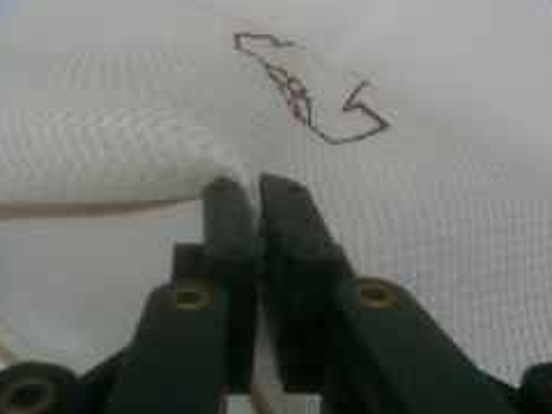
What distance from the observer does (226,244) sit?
82mm

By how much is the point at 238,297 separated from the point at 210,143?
0.176 ft

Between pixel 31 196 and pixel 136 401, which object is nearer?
pixel 136 401

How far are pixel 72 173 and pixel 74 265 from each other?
35mm

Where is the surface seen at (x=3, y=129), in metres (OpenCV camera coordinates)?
(-0.078, -0.022, 0.133)

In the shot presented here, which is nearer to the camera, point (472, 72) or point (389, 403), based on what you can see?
point (389, 403)

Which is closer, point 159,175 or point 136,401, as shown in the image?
point 136,401

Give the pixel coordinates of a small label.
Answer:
[309,88]

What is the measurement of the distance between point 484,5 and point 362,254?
0.163m

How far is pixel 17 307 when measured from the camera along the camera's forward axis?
15.3cm

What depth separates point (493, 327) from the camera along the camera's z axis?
168mm

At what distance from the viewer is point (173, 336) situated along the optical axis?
64 millimetres

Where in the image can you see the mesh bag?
(63, 113)

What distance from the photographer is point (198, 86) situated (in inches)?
6.64

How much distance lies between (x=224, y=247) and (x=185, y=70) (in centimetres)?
10.9

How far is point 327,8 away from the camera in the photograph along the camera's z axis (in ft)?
0.811

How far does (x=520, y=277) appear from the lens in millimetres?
179

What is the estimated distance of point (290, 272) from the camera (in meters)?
0.079

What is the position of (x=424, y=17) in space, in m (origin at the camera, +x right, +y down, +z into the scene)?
(0.070, -0.091, 0.248)
